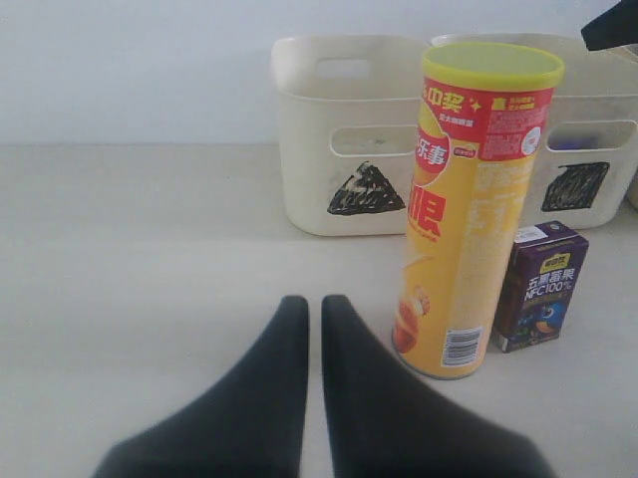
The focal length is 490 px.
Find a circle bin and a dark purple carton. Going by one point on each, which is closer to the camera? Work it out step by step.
Circle bin: at (349, 90), depth ≈ 63.9 cm
Dark purple carton: at (548, 251), depth ≈ 30.8 cm
Depths: 30.8 < 63.9
Answer: dark purple carton
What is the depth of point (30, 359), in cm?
35.1
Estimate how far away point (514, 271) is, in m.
0.317
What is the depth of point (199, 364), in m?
0.347
